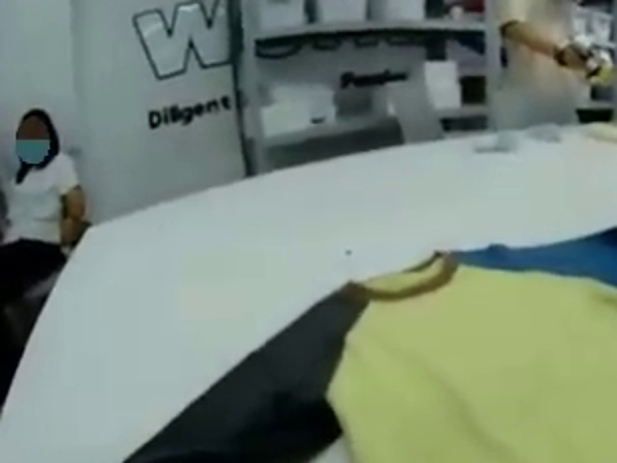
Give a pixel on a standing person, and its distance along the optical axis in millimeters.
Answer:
[546,14], 1347 millimeters

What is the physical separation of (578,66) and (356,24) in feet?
4.011

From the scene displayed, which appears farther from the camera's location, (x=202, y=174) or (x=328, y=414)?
(x=202, y=174)

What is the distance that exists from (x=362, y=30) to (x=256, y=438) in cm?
246.4

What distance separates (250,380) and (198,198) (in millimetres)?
718

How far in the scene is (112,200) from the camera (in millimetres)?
2483

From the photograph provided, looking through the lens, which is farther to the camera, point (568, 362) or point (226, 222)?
point (226, 222)

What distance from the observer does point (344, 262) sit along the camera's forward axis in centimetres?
53.5

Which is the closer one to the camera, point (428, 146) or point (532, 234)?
point (532, 234)

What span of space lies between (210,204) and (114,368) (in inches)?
22.01

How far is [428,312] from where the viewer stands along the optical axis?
388 mm

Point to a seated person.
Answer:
(36,182)

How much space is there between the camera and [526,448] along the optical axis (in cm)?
21.9

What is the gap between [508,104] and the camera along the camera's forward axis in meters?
1.350

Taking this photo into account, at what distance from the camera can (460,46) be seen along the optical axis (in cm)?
288.0

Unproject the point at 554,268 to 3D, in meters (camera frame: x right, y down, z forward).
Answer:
(0.269, 0.037, 0.412)

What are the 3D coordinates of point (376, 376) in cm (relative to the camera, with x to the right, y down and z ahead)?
(5.0, 11.3, 31.6)

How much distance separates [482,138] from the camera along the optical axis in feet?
3.679

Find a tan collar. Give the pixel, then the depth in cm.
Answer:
[406,278], 45.6 cm

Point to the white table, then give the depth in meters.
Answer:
(226, 304), 0.488 meters

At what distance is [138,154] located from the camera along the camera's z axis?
2.482 meters
